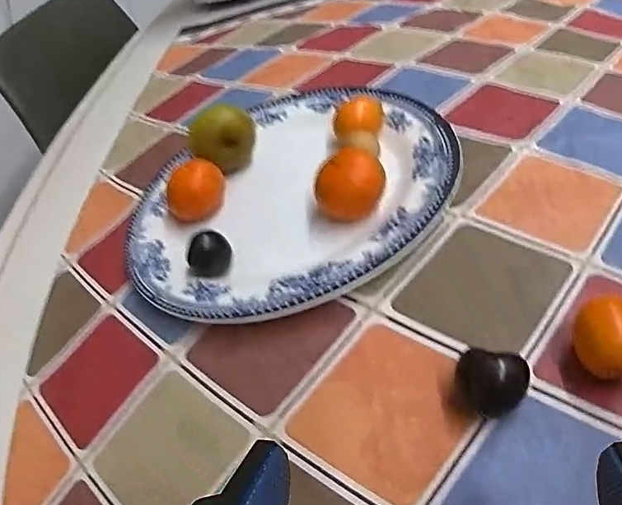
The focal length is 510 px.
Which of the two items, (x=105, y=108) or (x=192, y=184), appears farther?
(x=105, y=108)

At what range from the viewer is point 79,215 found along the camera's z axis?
0.390 metres

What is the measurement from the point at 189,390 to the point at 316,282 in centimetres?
8.2

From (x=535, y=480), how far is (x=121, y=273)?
0.888 feet

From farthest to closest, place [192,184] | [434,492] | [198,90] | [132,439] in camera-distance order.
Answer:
[198,90] → [192,184] → [132,439] → [434,492]

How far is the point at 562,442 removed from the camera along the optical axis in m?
0.165

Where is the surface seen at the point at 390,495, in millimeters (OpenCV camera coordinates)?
(27, 91, 173)

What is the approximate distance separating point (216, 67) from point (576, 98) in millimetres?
373

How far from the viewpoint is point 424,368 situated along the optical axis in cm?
20.8

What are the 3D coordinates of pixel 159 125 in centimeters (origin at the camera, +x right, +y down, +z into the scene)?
(-14.9, -12.2, 46.1)

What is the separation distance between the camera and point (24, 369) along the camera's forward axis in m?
0.286

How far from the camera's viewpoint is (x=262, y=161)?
35.1cm

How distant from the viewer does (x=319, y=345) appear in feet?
0.761

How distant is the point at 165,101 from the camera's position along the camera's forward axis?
502 millimetres

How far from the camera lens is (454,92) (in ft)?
1.191

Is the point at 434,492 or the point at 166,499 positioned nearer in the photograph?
the point at 434,492

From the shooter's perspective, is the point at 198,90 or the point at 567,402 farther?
the point at 198,90

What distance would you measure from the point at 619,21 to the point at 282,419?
50.0cm

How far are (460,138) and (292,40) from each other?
29.2 centimetres

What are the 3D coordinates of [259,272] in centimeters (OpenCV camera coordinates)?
(-2.8, 1.0, 27.1)

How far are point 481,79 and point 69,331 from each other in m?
0.347

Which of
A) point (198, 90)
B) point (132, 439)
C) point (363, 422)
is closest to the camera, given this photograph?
point (363, 422)

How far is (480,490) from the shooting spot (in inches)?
6.44
